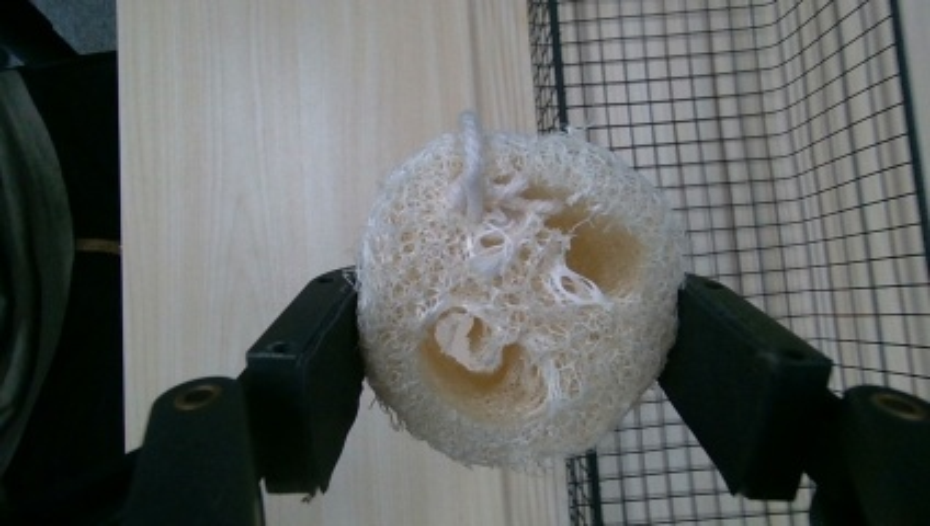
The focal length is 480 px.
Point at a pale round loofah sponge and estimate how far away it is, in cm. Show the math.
Pixel: (518, 286)
Edges: (520, 136), (520, 465)
Size in pixels = 465 - 136 = 329 px
Physical size ≈ 5.1 cm
Distance from the camera = focal length * physical size / size in pixels = 480 * 5.1 / 329 = 7.4 cm
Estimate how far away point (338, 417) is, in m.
0.076
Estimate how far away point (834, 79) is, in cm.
27.3
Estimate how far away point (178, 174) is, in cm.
27.4
